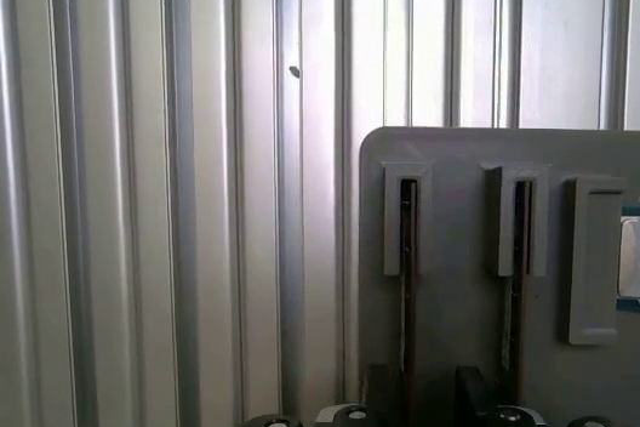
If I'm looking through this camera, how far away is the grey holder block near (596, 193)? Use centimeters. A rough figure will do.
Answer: 16 cm
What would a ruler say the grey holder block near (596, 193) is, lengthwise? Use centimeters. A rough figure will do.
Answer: 6 cm
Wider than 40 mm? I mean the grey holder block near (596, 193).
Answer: No
